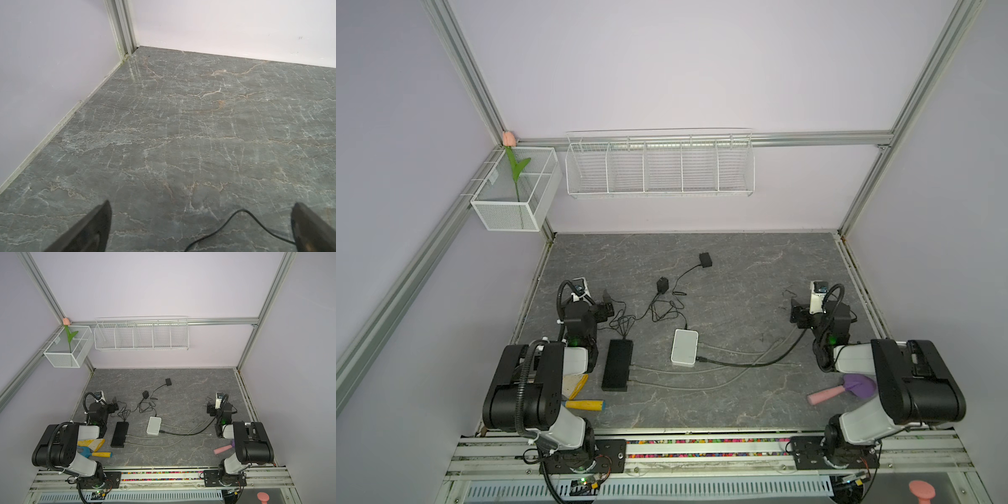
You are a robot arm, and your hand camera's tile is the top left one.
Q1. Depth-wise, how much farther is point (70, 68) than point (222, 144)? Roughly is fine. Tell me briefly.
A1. Point (70, 68) is farther from the camera than point (222, 144) by 113 millimetres.

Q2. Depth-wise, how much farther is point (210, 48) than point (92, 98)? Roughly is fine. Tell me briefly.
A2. Point (210, 48) is farther from the camera than point (92, 98) by 68 millimetres.

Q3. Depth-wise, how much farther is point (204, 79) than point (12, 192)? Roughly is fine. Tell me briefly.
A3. Point (204, 79) is farther from the camera than point (12, 192) by 100 millimetres.

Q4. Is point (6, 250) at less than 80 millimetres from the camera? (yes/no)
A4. no

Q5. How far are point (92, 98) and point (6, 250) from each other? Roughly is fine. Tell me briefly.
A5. The segment joining point (92, 98) and point (6, 250) has a length of 200 millimetres.

